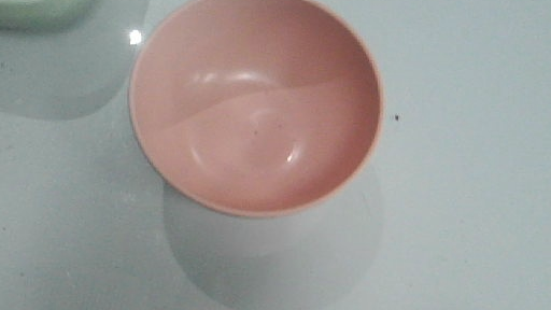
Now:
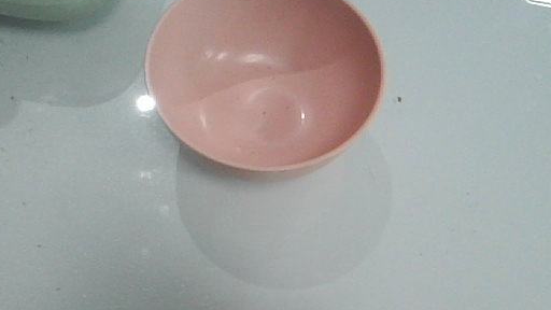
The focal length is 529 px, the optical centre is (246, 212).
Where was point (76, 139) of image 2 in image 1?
[57, 157]
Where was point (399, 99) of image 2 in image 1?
[397, 117]
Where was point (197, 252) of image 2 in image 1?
[183, 282]
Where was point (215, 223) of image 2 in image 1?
[202, 251]
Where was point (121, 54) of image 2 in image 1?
[103, 61]
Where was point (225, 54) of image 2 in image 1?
[214, 73]
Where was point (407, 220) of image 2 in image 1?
[396, 249]
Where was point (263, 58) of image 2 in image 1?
[254, 74]
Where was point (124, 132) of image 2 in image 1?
[107, 151]
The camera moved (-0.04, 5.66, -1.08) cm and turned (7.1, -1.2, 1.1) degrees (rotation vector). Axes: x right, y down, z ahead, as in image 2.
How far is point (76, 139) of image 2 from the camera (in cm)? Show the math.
In image 1: (57, 157)
Lens distortion: small
Without the rotation = (57, 157) rotated by (-7.1, 1.2, -1.1) degrees = (70, 226)
Disparity in y = 226 - 139 = 87 px
Pixels from centre = 226 - 212 = 14 px
Depth = (focal length × move down - pixels from centre × move ahead) / disparity = (529 × 5.66 - 14 × (-1.08)) / 87 = (2994.14 - (-15.12)) / 87 = 3009.26 / 87 = 34.6 cm
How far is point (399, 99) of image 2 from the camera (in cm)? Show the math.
In image 1: (397, 117)
Lens distortion: small
Without the rotation = (397, 117) rotated by (-7.1, 1.2, -1.1) degrees = (406, 180)
Disparity in y = 180 - 99 = 81 px
Pixels from centre = 180 - 212 = -32 px
Depth = (focal length × move down - pixels from centre × move ahead) / disparity = (529 × 5.66 - (-32) × (-1.08)) / 81 = (2994.14 - 34.56) / 81 = 2959.58 / 81 = 36.5 cm
